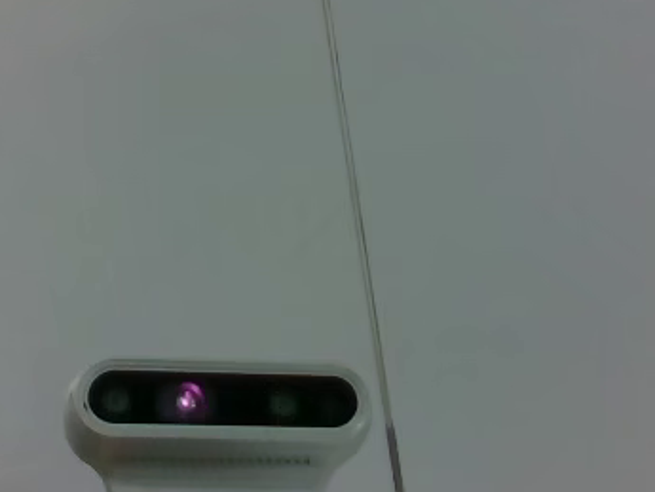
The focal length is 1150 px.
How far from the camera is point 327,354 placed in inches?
31.40

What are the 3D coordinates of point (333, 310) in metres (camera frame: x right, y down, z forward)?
(0.004, 0.045, 0.798)

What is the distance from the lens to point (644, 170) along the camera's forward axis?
80.9 cm

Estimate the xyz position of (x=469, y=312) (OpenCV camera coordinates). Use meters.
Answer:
(0.099, 0.047, 0.804)

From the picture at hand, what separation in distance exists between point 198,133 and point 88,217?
95 millimetres

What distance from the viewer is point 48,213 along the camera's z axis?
0.787m

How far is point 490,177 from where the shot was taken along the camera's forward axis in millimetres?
803

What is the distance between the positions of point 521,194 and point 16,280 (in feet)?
1.161

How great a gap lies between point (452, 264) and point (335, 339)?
0.097 meters

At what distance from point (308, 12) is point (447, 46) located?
98 mm

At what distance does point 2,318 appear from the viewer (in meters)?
0.785

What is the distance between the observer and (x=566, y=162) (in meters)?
0.806

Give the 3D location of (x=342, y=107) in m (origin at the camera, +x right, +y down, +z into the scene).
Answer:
(0.010, -0.096, 0.799)

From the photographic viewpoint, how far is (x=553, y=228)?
0.806 metres

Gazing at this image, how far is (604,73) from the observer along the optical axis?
807 mm

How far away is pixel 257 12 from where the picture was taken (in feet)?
2.603

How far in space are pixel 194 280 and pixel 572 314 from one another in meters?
0.265

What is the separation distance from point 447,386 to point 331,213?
0.146 m
